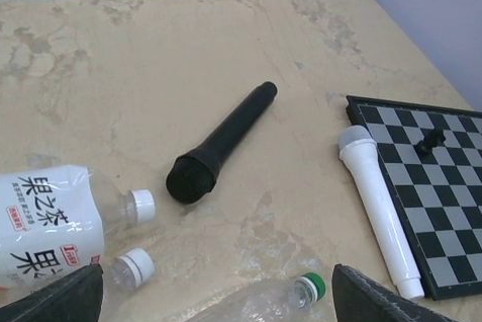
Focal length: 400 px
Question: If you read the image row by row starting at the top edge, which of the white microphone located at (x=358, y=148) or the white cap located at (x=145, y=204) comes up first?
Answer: The white microphone.

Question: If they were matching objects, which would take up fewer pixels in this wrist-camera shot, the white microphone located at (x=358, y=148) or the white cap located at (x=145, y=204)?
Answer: The white microphone.

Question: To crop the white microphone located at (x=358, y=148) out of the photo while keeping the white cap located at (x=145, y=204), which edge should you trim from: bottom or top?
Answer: Top.

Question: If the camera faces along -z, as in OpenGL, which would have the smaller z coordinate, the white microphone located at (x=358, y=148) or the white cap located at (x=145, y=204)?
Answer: The white microphone.

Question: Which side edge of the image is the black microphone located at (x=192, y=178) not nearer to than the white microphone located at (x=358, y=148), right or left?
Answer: Right.

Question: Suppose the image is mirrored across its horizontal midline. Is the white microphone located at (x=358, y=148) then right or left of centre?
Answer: Right.

